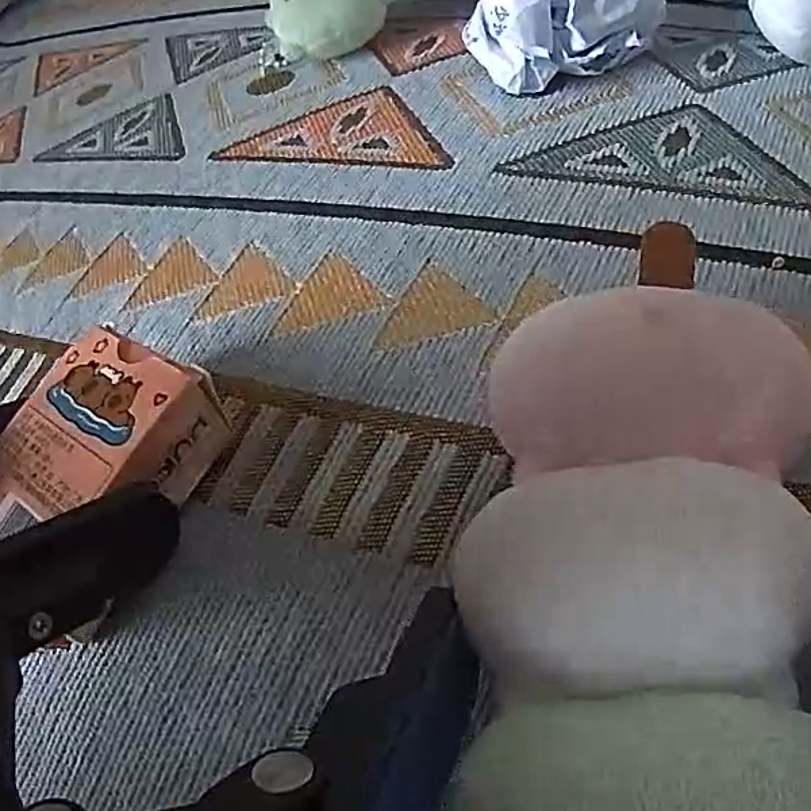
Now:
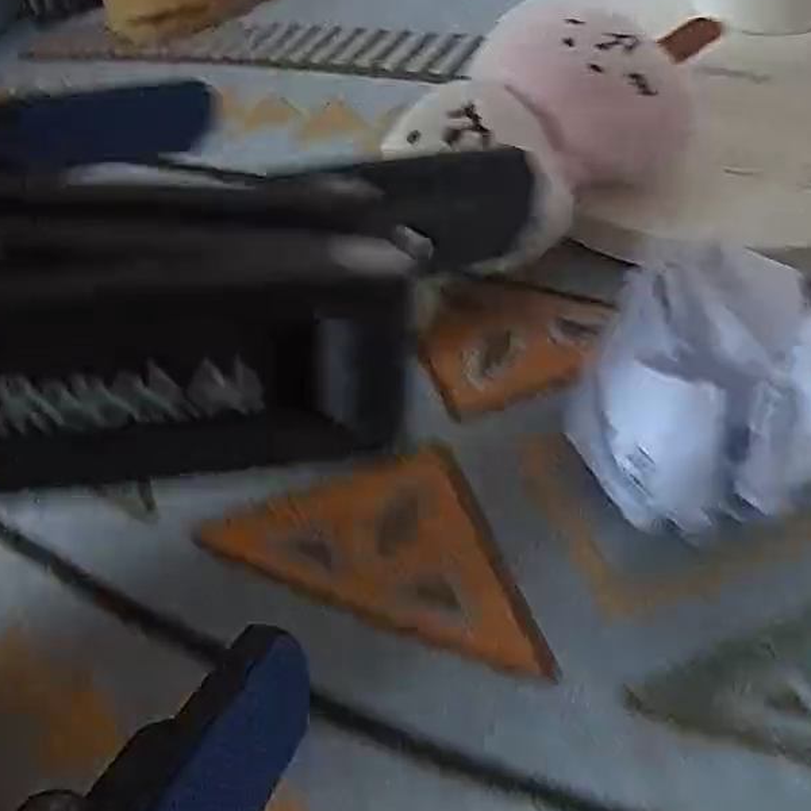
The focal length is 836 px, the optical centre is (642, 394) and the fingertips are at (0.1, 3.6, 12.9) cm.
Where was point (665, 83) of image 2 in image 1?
out of view
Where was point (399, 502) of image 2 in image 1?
[354, 112]
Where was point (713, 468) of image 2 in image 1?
[548, 23]
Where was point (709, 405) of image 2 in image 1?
out of view
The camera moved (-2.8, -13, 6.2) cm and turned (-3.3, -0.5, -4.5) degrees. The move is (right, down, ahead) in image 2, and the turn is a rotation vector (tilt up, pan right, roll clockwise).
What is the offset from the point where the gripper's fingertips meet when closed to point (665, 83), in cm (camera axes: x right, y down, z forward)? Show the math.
In image 1: out of view, so can't triangulate
Depth by eye ≈ 18.2 cm
Right of the camera ≈ 0.5 cm
Down from the camera ≈ -7.1 cm
From the fingertips = (right, down, depth) - fingertips = (0.5, -7.1, 18.2) - (0.1, 3.6, 12.9) = (0.4, -10.7, 5.3) cm
If I closed now, would that point be between the fingertips? no
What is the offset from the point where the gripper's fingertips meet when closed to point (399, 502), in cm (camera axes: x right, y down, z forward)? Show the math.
In image 1: (354, 112)
Lens distortion: too large to triangulate
Depth by eye ≈ 16.9 cm
Right of the camera ≈ -5.1 cm
Down from the camera ≈ 2.3 cm
From the fingertips = (right, down, depth) - fingertips = (-5.1, 2.3, 16.9) - (0.1, 3.6, 12.9) = (-5.2, -1.3, 4.0) cm
If I closed now, would that point be between the fingertips? no
